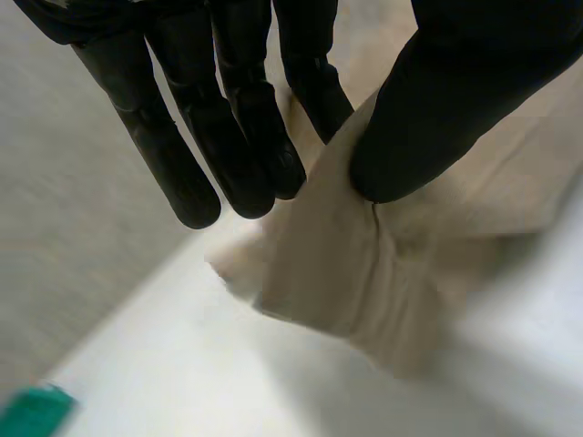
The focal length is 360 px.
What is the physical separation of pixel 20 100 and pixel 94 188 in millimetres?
161

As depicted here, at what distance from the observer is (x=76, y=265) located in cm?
59.3

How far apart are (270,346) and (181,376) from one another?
0.325ft

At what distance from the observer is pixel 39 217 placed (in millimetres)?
563

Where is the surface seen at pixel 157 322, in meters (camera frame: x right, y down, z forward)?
(-0.170, 0.128, 0.448)

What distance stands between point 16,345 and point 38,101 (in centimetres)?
38.9

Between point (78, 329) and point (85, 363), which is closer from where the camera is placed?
point (85, 363)

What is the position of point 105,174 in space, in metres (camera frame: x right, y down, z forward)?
(-0.315, -0.080, 0.598)

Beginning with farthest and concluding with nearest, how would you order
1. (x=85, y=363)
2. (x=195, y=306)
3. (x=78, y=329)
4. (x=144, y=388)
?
(x=78, y=329)
(x=85, y=363)
(x=195, y=306)
(x=144, y=388)

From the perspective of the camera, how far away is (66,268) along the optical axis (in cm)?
58.7

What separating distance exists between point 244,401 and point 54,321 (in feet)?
1.655

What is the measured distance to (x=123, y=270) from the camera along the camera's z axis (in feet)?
2.052

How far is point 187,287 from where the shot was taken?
47.7 centimetres

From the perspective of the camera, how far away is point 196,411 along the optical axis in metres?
0.264

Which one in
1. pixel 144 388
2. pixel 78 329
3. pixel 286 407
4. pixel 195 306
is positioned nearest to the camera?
pixel 286 407

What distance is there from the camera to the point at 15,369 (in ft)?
1.873

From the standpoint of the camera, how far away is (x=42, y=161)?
55.7cm

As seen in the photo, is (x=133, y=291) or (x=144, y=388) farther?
(x=133, y=291)

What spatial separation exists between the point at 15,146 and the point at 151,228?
23.5cm

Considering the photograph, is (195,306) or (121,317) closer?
(195,306)

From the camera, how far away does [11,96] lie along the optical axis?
1.745 feet

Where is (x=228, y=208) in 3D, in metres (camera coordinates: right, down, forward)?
(-0.119, -0.023, 0.664)

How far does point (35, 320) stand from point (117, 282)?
134 mm
